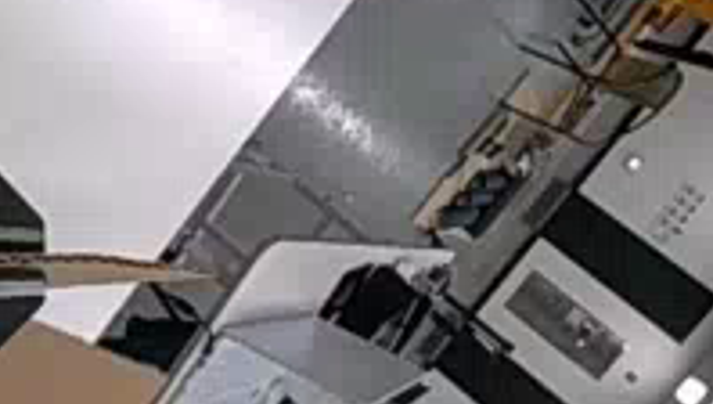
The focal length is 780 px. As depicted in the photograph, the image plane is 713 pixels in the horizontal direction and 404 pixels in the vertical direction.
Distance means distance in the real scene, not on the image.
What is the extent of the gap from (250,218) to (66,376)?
2.896 m

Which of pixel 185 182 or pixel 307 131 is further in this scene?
pixel 307 131

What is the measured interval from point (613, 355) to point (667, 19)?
4558 millimetres

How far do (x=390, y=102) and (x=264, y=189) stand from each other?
0.625 m

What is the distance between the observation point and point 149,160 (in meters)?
0.463

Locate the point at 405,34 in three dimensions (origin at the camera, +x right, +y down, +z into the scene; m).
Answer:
(0.177, -0.607, 2.902)

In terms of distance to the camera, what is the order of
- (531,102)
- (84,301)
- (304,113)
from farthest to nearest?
1. (531,102)
2. (304,113)
3. (84,301)

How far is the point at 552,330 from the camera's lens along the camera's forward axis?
31.315 ft

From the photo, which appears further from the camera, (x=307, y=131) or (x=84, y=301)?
(x=307, y=131)

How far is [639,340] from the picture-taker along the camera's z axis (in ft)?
30.298

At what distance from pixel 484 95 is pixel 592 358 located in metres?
6.103

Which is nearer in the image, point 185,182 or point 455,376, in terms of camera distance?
point 185,182

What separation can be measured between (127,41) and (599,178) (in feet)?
32.568

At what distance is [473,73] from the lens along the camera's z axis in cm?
385.6

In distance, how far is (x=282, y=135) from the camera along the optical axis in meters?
2.633

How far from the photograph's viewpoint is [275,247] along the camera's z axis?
3.444ft

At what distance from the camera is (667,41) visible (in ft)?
21.860

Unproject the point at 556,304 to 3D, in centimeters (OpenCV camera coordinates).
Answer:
(247.7, 128.5, 959.9)

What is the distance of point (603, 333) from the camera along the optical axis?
369.20 inches

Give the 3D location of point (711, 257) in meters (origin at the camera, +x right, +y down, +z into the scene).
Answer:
(4.234, 0.676, 9.246)

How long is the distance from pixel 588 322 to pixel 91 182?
9615 mm

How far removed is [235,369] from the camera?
3.881 ft

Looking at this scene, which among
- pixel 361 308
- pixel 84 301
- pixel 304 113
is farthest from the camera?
pixel 304 113
